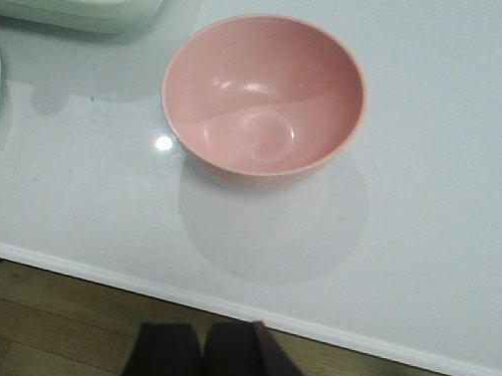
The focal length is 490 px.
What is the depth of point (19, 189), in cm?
36.7
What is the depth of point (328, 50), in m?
0.349
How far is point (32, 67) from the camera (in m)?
0.415
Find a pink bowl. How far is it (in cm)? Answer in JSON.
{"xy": [263, 92], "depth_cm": 38.5}
